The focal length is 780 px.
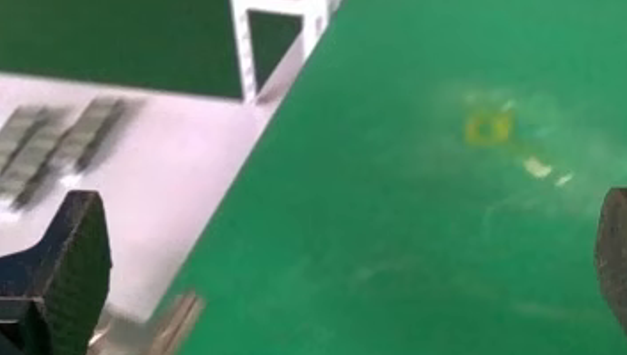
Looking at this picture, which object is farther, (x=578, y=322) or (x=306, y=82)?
(x=306, y=82)

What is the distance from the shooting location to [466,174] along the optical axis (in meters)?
0.53

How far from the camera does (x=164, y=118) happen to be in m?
0.80

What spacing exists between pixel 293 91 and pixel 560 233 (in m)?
0.24

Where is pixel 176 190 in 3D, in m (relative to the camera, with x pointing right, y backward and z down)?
(-0.125, -0.705, 0.012)

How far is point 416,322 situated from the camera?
1.407ft

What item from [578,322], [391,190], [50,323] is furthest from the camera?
[391,190]

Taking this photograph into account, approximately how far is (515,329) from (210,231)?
194 mm

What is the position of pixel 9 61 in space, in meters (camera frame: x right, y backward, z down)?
(-0.915, -2.296, -0.350)

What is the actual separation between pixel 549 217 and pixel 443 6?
0.29 meters

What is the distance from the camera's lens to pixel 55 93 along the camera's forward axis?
33.27 inches

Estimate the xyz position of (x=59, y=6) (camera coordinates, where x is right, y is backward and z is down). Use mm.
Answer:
(-853, -2558, -575)

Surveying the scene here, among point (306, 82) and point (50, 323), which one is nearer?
point (50, 323)

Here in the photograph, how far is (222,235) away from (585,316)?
0.716ft

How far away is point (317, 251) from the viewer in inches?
18.66

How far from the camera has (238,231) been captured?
0.49 m

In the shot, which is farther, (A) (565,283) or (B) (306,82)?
(B) (306,82)

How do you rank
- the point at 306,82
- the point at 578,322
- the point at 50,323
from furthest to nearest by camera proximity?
the point at 306,82 → the point at 578,322 → the point at 50,323

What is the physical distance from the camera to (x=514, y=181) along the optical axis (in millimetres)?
518

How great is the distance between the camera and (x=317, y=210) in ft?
1.65

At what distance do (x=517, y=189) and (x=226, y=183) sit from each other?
11.49 inches

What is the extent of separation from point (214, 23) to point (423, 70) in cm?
187.0

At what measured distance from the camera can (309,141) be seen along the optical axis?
0.56 meters
